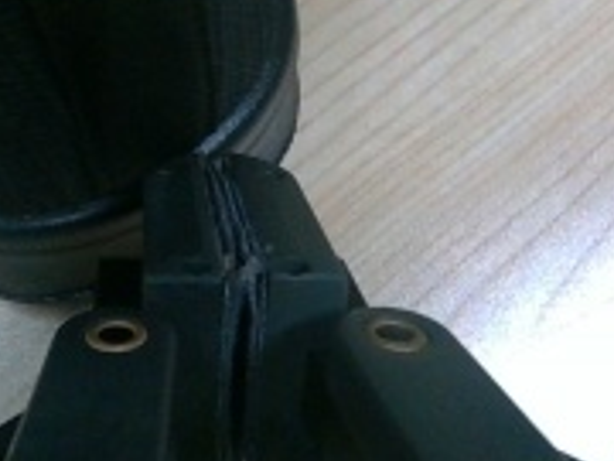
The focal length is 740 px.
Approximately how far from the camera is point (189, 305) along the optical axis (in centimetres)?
8.0

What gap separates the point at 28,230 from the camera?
0.11 meters

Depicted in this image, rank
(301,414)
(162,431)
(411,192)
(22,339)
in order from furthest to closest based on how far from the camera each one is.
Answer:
(411,192) → (22,339) → (301,414) → (162,431)

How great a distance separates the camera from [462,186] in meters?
0.15

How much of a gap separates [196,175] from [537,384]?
8.2cm

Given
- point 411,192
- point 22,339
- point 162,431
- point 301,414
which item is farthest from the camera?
point 411,192

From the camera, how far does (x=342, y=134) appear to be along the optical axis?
0.499 ft

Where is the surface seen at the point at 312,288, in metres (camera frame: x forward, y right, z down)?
(0.082, 0.000, 0.006)

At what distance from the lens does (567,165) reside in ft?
0.52

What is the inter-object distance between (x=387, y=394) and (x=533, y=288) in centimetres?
8.9

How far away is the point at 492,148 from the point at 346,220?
0.03 metres

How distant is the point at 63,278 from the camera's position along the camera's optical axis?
0.369 feet

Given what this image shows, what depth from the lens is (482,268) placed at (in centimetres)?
15.1

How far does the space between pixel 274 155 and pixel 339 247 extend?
0.070ft

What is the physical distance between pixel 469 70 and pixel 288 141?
1.63 inches

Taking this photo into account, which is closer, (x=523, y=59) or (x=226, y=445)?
(x=226, y=445)

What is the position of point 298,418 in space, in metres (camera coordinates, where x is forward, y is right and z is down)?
(0.086, -0.001, 0.021)

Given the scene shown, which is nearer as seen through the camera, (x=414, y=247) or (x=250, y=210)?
(x=250, y=210)

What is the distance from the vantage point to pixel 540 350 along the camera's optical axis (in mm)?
149

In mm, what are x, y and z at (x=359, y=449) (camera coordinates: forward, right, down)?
(70, 4, 19)

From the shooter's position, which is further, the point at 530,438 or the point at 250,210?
the point at 250,210

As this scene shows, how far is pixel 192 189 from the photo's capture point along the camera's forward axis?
95mm
